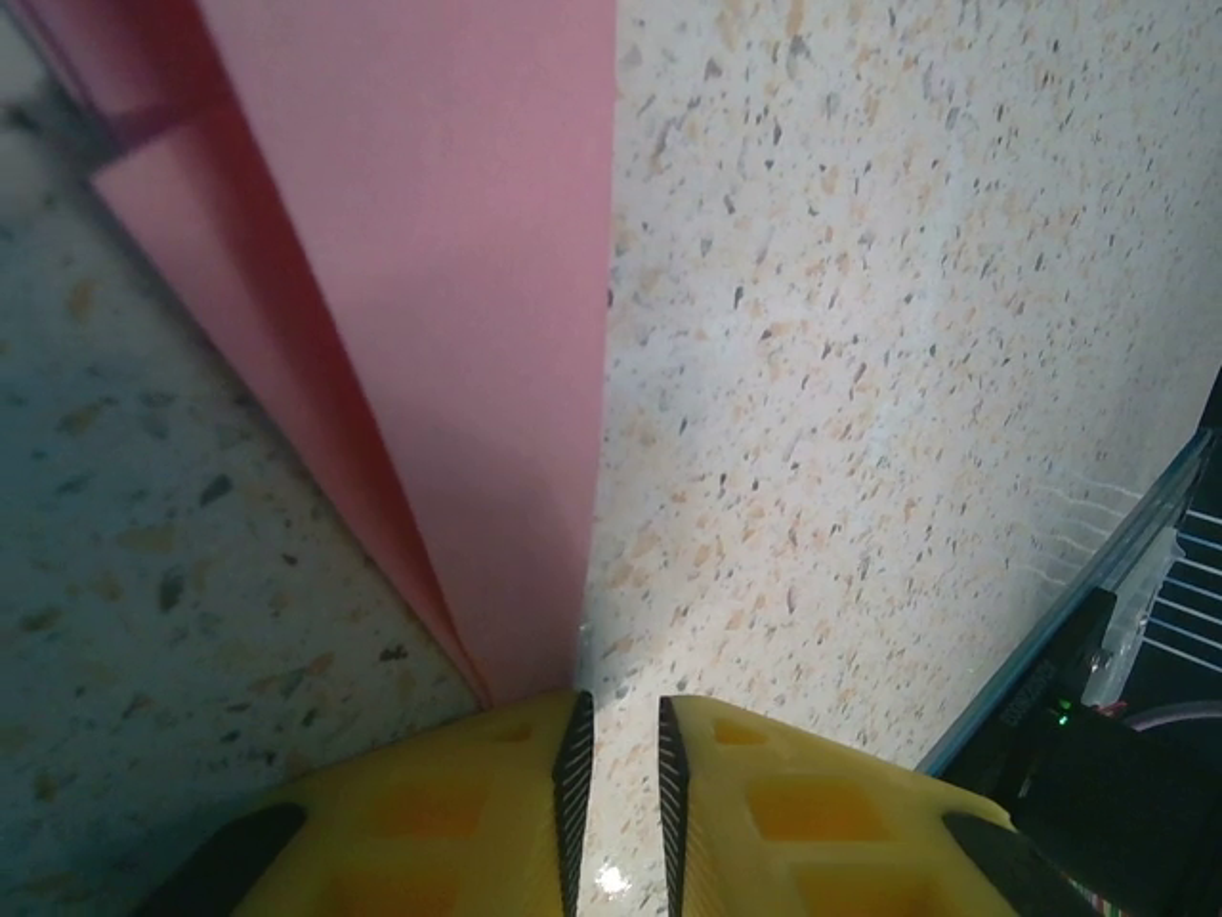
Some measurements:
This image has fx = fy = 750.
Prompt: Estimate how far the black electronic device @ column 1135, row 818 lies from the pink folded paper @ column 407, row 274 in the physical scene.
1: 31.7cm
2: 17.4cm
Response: 1

